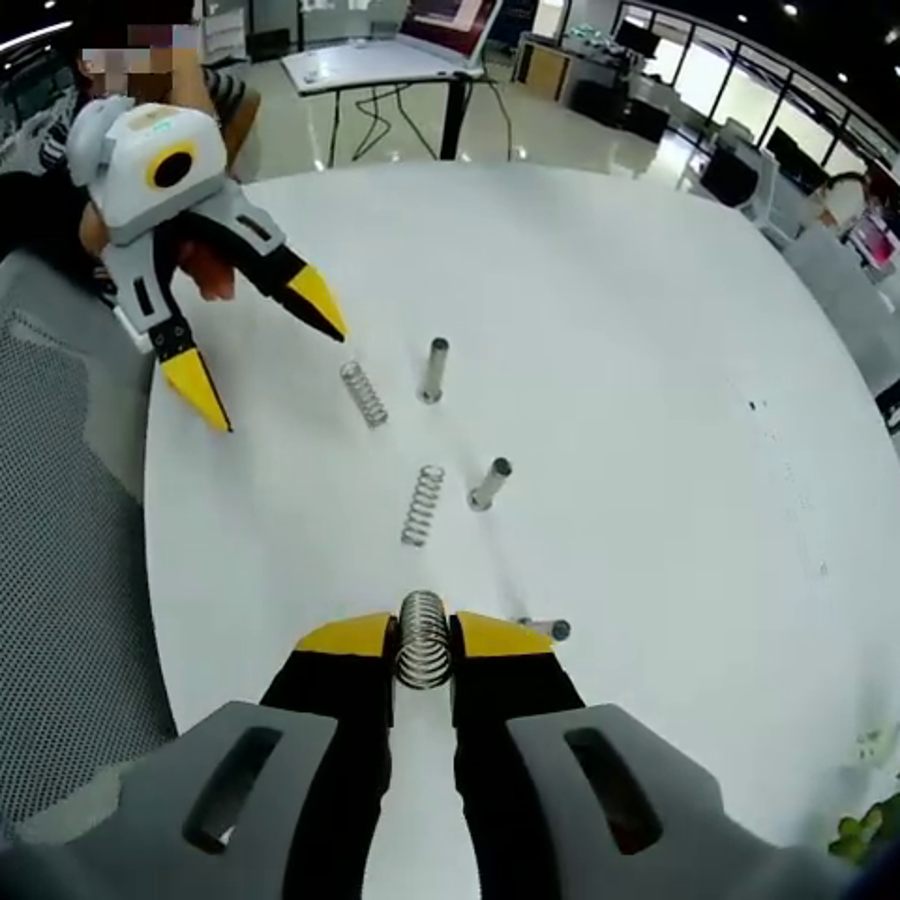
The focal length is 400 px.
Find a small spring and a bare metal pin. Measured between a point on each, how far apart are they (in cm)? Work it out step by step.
Small spring: at (428, 486), depth ≈ 26.3 cm
Bare metal pin: at (482, 495), depth ≈ 24.0 cm
Difference across the image ≈ 3.3 cm
Depth difference = 26.3 - 24.0 = 2.3 cm
Straight-line distance = sqrt(difference across the image^2 + depth difference^2) = sqrt(3.3^2 + 2.3^2) = 4.0 cm
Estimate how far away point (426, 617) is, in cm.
12.1
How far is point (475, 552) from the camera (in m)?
0.245
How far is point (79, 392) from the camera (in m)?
0.230
